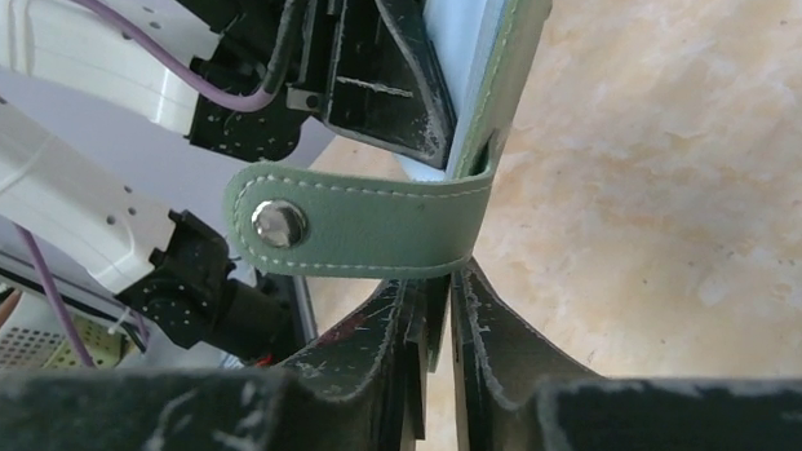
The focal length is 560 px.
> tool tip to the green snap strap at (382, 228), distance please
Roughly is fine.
approximately 0.05 m
